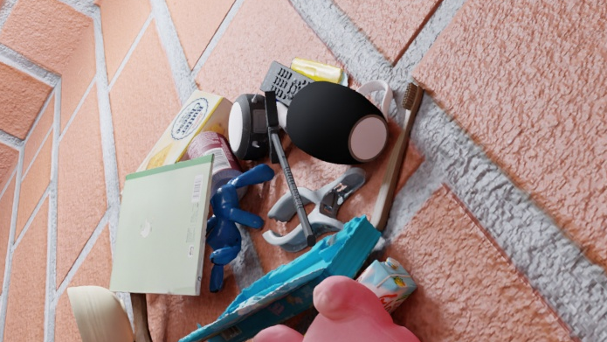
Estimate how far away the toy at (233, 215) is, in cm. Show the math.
Edge pixels: (245, 171), (219, 291)
Real size: about 15.7 cm
Size in pixels = sqrt((245 - 219)^2 + (291 - 171)^2) = 123 px
Focal length: about 800 px
Depth = focal length * real size / size in pixels = 800 * 15.7 / 123 = 102.1 cm
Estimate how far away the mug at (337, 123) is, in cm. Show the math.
Edge pixels: (286, 123), (387, 123)
Real size: about 11.0 cm
Size in pixels = 387 - 286 = 101 px
Depth = focal length * real size / size in pixels = 800 * 11.0 / 101 = 87.1 cm
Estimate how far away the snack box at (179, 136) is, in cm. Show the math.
Edge pixels: (198, 89), (137, 172)
Real size: about 15.7 cm
Size in pixels = sqrt((198 - 137)^2 + (172 - 89)^2) = 103 px
Depth = focal length * real size / size in pixels = 800 * 15.7 / 103 = 121.9 cm
